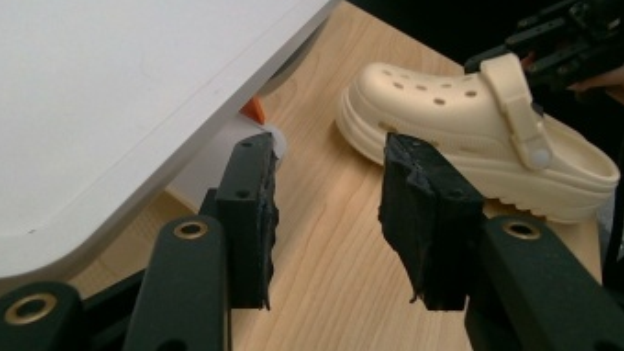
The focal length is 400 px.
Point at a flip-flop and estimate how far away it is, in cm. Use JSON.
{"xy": [534, 166], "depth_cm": 33.3}
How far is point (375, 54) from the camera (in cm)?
49.3
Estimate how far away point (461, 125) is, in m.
0.331
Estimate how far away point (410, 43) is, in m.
0.535
